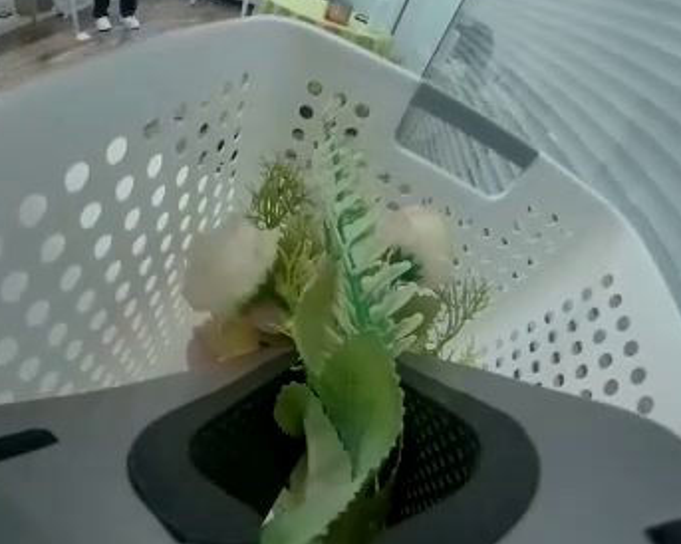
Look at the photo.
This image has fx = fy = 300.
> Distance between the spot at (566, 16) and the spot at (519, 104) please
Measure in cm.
Close to 13.8 cm.
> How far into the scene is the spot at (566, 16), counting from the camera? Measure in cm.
Its depth is about 24.0 cm.
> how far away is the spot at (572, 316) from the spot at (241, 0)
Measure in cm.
413.4 cm
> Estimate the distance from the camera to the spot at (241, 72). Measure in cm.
About 12.4 cm from the camera.
